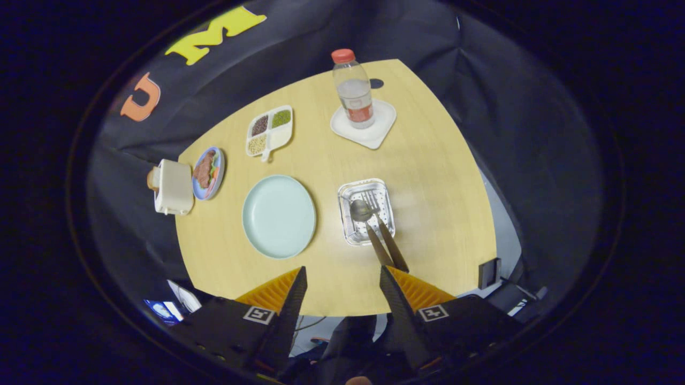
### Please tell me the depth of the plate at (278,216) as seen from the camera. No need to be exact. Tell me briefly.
The camera is separated from the plate at (278,216) by 37 centimeters.

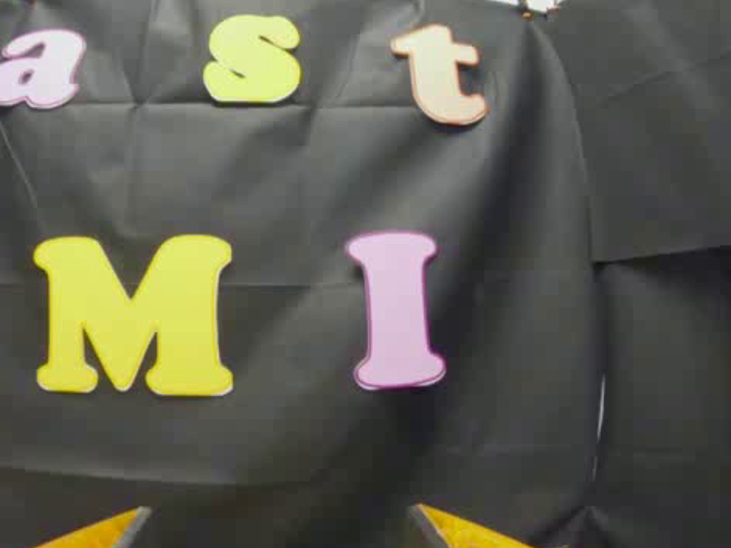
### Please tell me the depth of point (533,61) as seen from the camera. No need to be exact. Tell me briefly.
The camera is separated from point (533,61) by 110 centimeters.

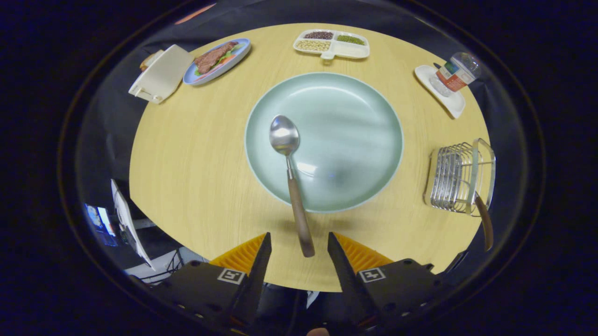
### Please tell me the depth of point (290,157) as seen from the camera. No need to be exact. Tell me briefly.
The camera is separated from point (290,157) by 19 centimeters.

